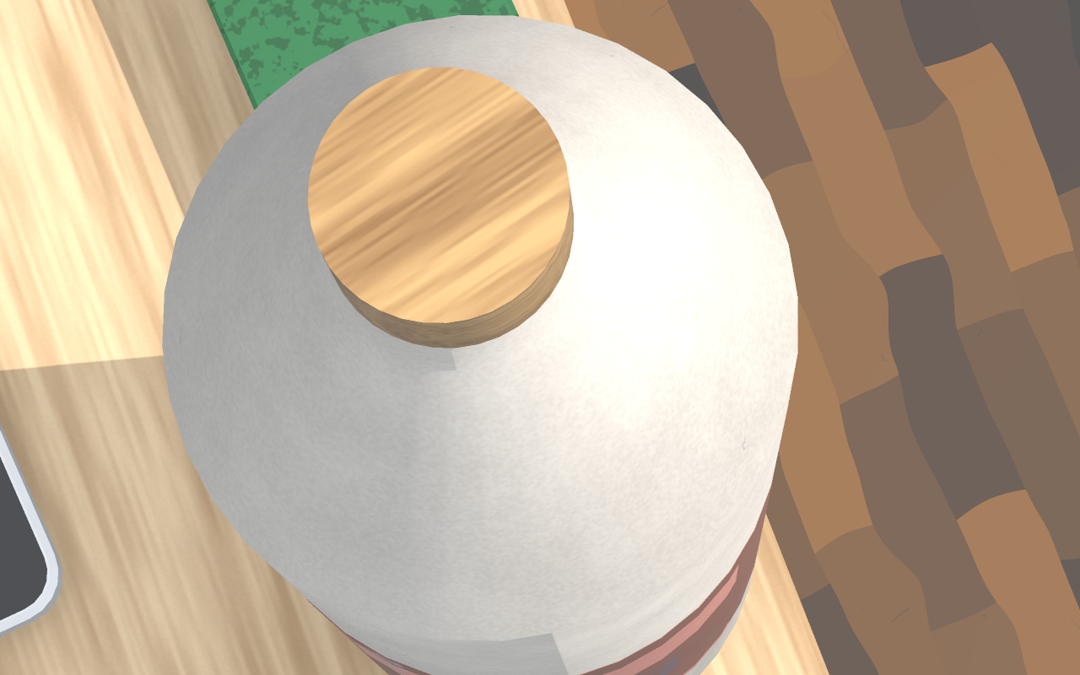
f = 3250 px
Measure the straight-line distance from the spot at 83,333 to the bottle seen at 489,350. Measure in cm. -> 31.4 cm
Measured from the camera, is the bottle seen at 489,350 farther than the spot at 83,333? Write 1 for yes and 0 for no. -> 0
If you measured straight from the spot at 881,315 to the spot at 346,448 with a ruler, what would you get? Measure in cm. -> 101.6 cm
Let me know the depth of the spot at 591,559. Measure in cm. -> 43.0 cm
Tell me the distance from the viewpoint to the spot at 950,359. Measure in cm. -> 140.9 cm
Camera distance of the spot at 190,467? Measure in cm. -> 68.2 cm
